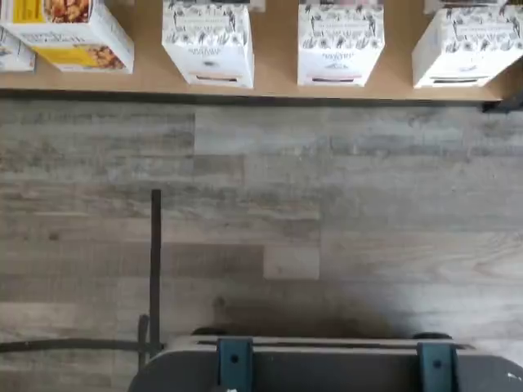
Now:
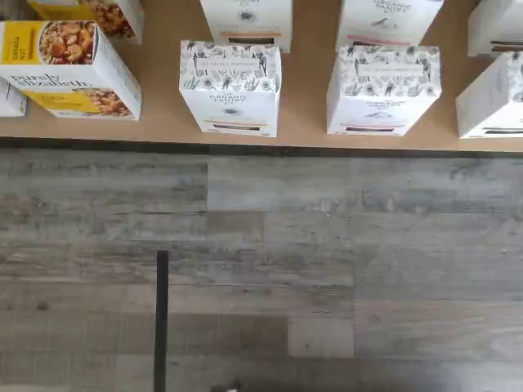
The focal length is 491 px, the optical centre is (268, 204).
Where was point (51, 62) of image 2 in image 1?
[54, 21]
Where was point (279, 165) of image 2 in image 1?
[258, 114]
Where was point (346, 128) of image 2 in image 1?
[313, 79]
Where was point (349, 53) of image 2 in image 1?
[306, 11]
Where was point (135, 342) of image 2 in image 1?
[134, 266]
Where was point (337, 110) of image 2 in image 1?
[299, 62]
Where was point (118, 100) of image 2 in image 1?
[113, 55]
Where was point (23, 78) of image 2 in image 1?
[31, 36]
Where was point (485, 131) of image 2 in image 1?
[433, 81]
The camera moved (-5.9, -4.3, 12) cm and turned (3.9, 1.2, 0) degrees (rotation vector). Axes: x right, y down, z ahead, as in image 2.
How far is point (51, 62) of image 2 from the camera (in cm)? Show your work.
Match in image 1: (54, 21)
Lens distortion: small
Corrected for the turn = (54, 21) rotated by (-3.9, -1.2, 0) degrees = (47, 57)
Disparity in y = 57 - 62 = -5 px, too small to triangulate
Depth ≈ 58.7 cm
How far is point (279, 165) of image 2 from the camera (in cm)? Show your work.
Match in image 1: (258, 114)
Lens distortion: small
Corrected for the turn = (258, 114) rotated by (-3.9, -1.2, 0) degrees = (248, 148)
Disparity in x = 248 - 279 = -31 px
Pixels from centre = 248 - 268 = -20 px
Depth = (focal length × move right - pixels from centre × move ahead) / disparity = (491 × (-5.9) - (-20) × 12) / (-31) = (-2896.9 - (-240)) / (-31) = -2656.9 / (-31) = 85.7 cm
